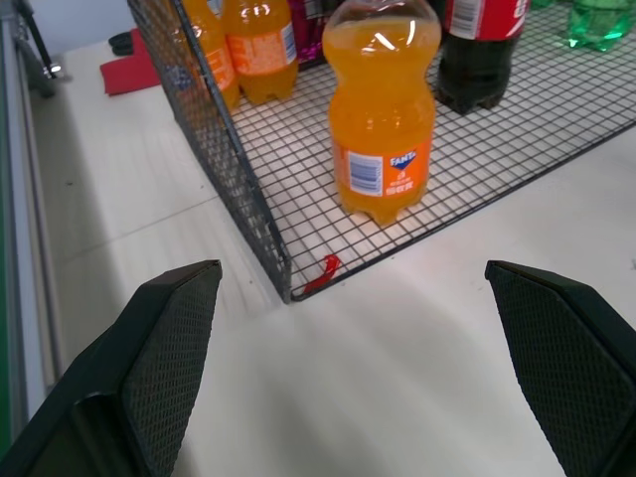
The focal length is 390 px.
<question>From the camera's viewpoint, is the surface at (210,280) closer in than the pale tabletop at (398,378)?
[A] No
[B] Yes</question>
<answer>B</answer>
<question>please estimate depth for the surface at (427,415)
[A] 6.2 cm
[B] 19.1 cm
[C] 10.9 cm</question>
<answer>B</answer>
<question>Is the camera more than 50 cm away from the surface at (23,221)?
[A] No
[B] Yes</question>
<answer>A</answer>
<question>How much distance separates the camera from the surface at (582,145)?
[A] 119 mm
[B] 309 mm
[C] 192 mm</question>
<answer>B</answer>
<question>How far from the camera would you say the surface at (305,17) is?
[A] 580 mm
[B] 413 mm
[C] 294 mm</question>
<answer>B</answer>
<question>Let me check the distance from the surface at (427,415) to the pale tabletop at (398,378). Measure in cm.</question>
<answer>2.3 cm</answer>
